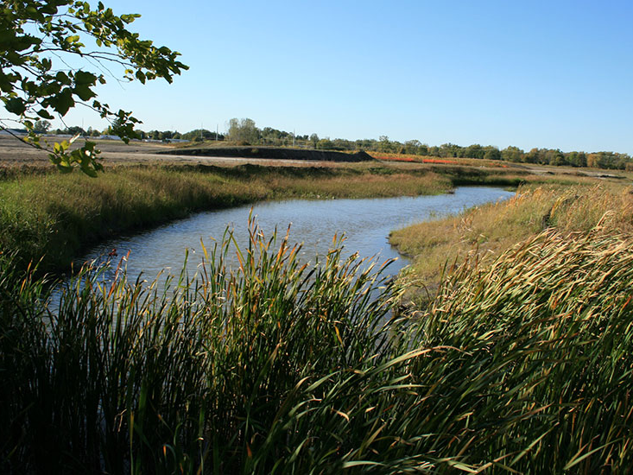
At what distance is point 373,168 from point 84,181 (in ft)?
85.8

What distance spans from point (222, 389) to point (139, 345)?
716mm

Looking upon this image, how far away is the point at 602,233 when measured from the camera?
5.79 m

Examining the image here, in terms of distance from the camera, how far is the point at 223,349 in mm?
3187

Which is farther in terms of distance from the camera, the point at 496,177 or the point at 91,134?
the point at 496,177

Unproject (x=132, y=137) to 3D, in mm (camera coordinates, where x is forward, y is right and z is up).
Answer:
(3435, -1152, 627)

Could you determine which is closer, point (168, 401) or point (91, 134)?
point (168, 401)

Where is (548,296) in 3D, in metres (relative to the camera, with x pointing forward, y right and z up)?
(3.69, 1.64, -0.42)

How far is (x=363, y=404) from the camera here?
2414 mm

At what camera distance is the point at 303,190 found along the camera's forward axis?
92.3 ft

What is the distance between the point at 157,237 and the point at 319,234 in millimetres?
4503

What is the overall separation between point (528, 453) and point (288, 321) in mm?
1513

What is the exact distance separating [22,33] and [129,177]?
16921mm

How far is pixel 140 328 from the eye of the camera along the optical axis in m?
4.08

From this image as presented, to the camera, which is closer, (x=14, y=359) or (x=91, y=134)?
(x=14, y=359)

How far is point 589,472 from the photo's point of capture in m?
2.73

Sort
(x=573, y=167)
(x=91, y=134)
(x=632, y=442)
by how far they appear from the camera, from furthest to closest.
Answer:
(x=573, y=167), (x=91, y=134), (x=632, y=442)

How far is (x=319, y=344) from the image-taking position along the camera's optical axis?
324 centimetres

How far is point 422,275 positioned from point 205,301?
264 inches

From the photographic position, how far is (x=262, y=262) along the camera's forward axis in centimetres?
345

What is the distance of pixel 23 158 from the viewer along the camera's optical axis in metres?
22.7

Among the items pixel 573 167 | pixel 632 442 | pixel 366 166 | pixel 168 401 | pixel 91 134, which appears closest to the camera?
pixel 632 442

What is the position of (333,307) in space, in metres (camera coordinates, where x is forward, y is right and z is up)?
(3.38, 0.11, -0.44)
